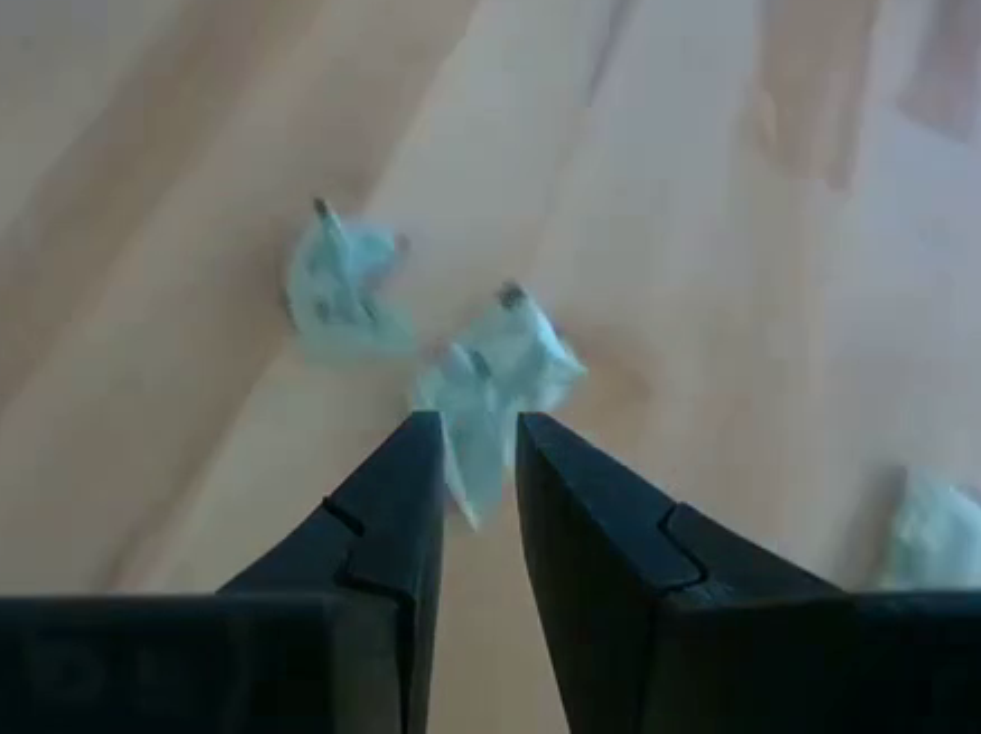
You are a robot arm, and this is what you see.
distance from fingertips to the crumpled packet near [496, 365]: 7 centimetres
